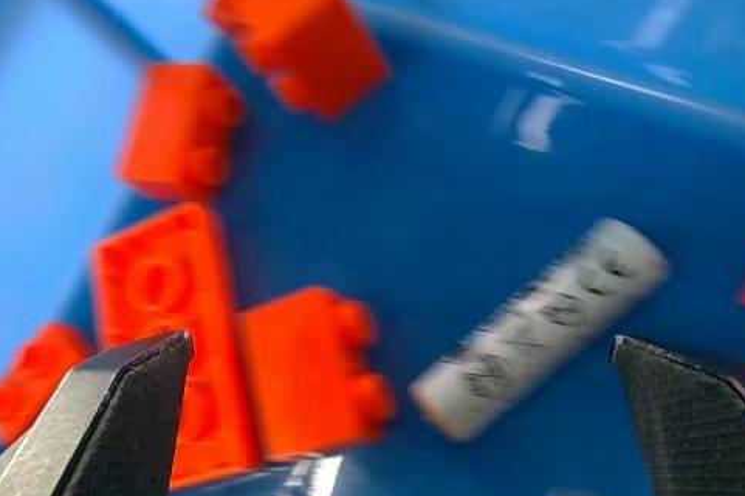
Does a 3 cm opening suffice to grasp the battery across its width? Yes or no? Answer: Yes.
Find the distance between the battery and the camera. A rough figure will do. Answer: Estimated at 11 cm.
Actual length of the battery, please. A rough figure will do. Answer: It comes to about 5 cm.
